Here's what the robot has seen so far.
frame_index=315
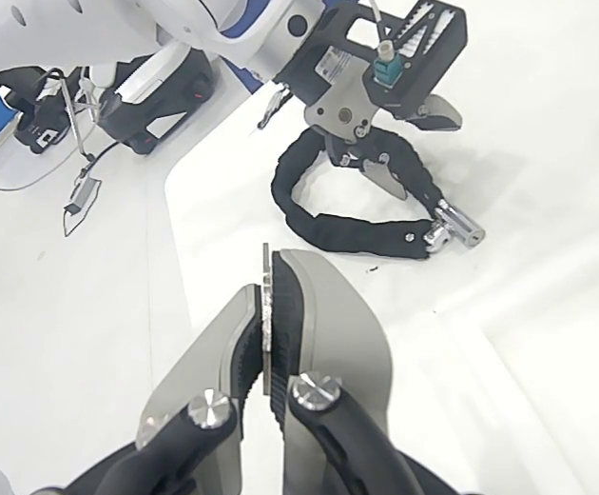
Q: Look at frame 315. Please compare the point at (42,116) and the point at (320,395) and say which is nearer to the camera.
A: The point at (320,395).
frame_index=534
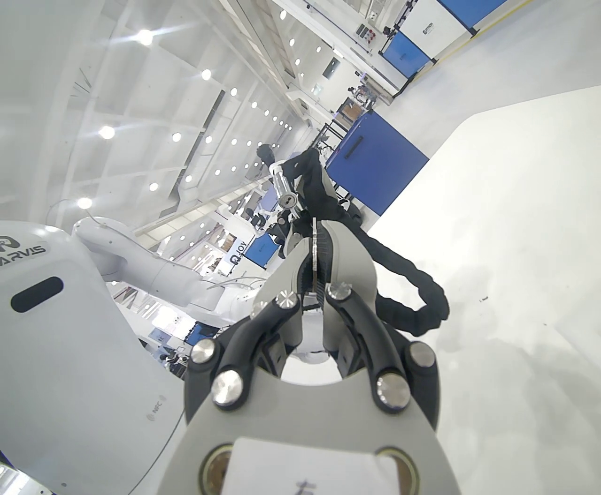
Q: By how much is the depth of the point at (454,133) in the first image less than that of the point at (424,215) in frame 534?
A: 9.3cm.
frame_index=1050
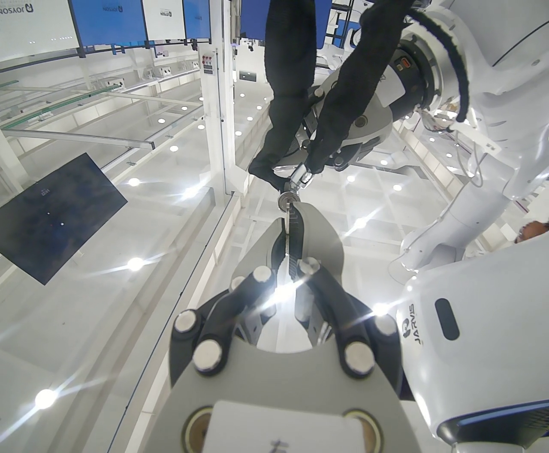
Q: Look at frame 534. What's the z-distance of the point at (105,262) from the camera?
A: 45.3cm.
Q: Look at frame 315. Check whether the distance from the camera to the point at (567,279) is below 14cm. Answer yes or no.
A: No.
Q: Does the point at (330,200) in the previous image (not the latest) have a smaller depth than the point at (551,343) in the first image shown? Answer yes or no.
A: Yes.
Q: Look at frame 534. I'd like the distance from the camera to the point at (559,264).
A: 24.3cm.
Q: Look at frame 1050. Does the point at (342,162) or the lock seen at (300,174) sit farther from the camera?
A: The point at (342,162).
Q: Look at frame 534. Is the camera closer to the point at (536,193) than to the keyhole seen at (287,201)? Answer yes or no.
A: No.
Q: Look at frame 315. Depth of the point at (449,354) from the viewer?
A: 32.3cm.
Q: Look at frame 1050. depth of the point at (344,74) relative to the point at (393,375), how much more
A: 7.9cm.
